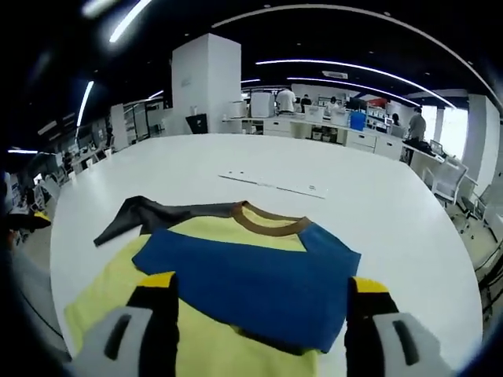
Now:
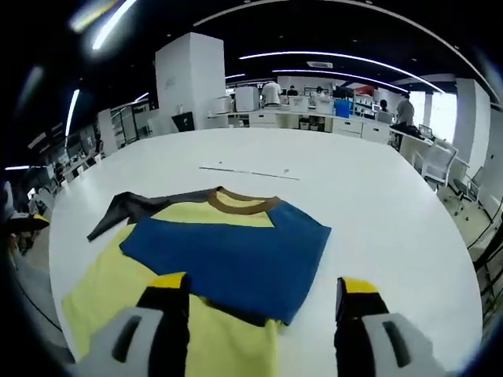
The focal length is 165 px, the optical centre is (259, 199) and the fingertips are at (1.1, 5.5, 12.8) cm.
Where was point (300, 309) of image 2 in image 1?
[338, 337]
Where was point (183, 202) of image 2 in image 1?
[206, 216]
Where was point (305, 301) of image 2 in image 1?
[341, 329]
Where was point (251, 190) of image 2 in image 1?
[276, 206]
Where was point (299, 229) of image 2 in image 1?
[331, 255]
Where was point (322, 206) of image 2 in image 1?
[346, 224]
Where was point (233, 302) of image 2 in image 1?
[264, 332]
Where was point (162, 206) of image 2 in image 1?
[181, 217]
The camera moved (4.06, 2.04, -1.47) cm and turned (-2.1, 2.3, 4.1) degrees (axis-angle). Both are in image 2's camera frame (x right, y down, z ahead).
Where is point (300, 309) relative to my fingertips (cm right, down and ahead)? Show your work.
Match in image 1: (338, 337)
Lens distortion: too large to triangulate
Depth by eye ≈ 14.0 cm
Right of the camera ≈ 4.3 cm
Down from the camera ≈ 11.4 cm
From the fingertips = (right, down, depth) - fingertips = (4.3, 11.4, 14.0) - (1.1, 5.5, 12.8) = (3.2, 5.9, 1.2) cm
Is that point where the fingertips would close? no
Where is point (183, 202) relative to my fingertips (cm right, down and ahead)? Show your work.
Match in image 1: (206, 216)
Lens distortion: too large to triangulate
Depth by eye ≈ 29.6 cm
Right of the camera ≈ -14.7 cm
Down from the camera ≈ 0.5 cm
From the fingertips = (right, down, depth) - fingertips = (-14.7, 0.5, 29.6) - (1.1, 5.5, 12.8) = (-15.8, -5.0, 16.8) cm
Is that point where the fingertips would close? no
